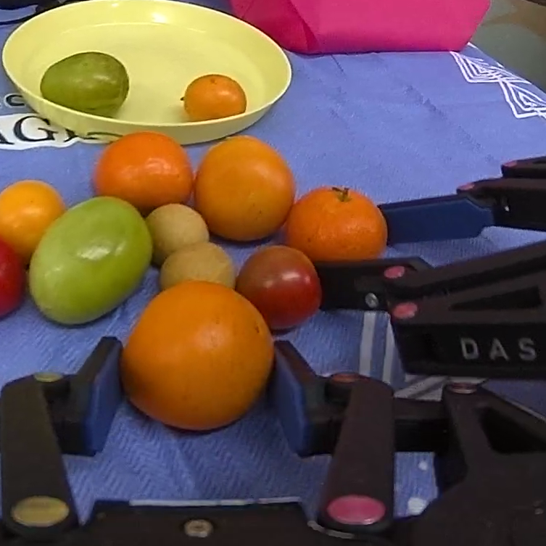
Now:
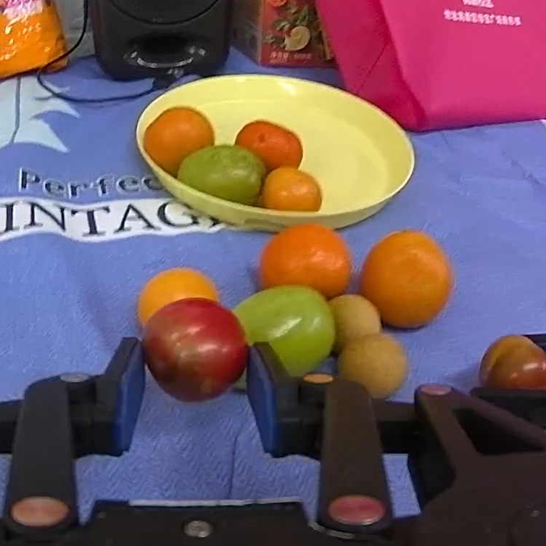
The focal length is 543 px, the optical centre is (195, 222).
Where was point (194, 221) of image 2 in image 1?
[49, 136]
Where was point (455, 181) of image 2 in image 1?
[339, 103]
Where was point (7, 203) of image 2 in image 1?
out of view
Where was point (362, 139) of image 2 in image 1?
[242, 60]
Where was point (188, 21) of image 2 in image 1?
out of view
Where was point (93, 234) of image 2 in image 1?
out of view
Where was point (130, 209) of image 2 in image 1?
out of view
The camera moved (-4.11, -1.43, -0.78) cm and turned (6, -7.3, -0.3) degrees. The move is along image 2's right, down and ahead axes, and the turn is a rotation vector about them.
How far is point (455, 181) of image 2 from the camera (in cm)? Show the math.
Same point in image 1: (339, 103)
Lens distortion: too large to triangulate
Depth by eye ≈ 35.0 cm
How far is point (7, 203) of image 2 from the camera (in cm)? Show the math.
Same point in image 1: out of view, so can't triangulate
Depth by eye ≈ 28.9 cm
